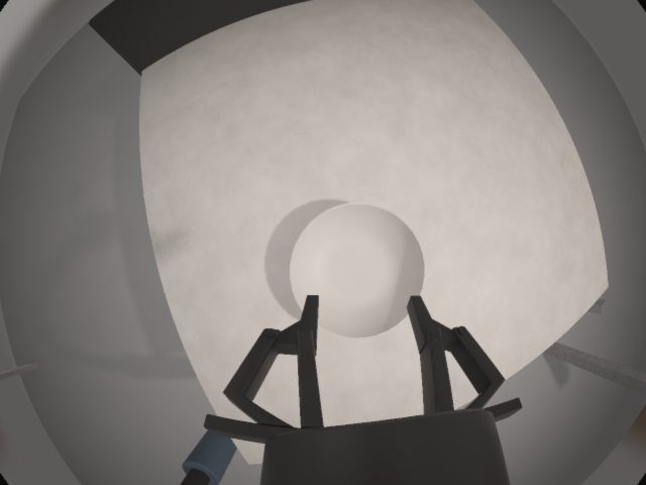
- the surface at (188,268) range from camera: 14 inches.
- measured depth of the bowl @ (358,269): 14 inches.
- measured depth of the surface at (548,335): 13 inches.
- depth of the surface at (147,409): 40 inches.
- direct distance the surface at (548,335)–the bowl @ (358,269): 17 inches.
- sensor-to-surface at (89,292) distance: 42 inches.
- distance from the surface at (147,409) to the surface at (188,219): 60 inches.
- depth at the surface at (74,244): 43 inches.
